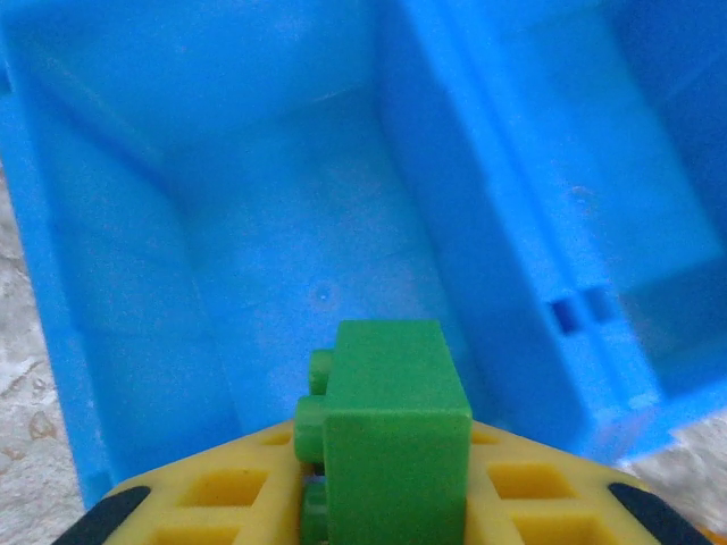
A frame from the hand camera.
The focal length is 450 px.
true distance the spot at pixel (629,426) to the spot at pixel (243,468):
120 millimetres.
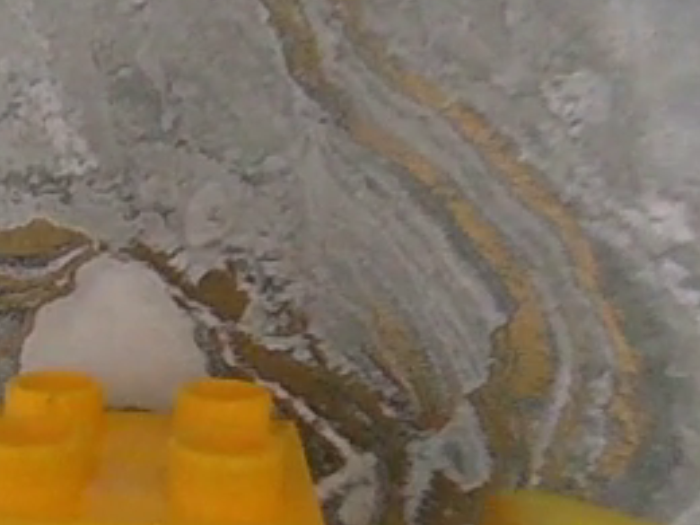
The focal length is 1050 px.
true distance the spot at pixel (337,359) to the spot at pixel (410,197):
18 millimetres.
